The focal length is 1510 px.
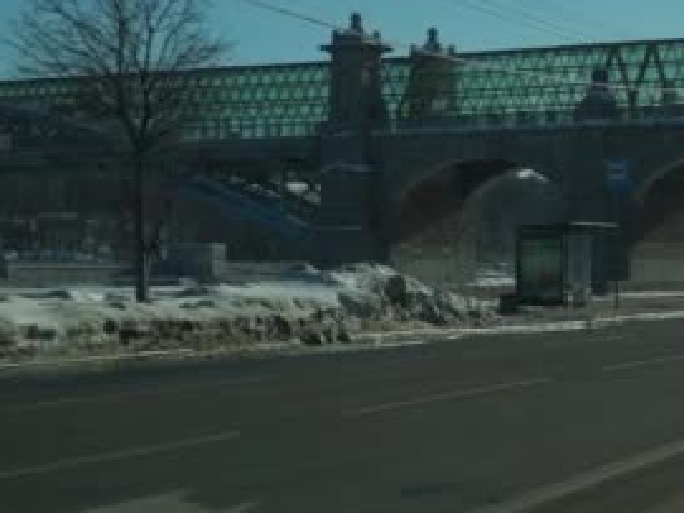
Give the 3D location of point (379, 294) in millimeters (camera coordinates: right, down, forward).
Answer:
(840, 836, 33410)

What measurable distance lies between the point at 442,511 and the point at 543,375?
420 inches

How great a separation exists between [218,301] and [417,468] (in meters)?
16.9

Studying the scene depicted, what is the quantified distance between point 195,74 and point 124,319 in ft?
40.8

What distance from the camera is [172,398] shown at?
650 inches

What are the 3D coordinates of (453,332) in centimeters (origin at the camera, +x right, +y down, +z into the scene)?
(239, 163, 3249)

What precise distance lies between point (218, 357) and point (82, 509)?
15.6 metres

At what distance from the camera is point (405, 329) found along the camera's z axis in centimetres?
3231

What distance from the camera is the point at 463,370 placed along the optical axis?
20.4m

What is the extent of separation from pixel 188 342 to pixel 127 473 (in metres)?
15.0

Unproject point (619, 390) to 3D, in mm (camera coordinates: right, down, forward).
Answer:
(3087, 1485, 16783)

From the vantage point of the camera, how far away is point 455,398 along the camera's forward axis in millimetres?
16010

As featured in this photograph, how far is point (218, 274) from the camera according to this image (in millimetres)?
55087

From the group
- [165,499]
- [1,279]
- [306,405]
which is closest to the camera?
[165,499]

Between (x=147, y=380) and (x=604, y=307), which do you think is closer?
(x=147, y=380)

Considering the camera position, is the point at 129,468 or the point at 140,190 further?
the point at 140,190

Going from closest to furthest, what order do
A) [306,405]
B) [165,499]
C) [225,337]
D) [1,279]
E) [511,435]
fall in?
[165,499] < [511,435] < [306,405] < [225,337] < [1,279]

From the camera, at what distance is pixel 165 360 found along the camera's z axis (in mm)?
23667

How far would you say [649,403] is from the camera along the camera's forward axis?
15.2 meters

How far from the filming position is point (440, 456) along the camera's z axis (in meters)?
11.2

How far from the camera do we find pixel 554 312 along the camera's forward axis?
4089 centimetres

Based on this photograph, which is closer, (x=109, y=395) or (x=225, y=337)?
(x=109, y=395)

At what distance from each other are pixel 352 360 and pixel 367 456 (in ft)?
40.4
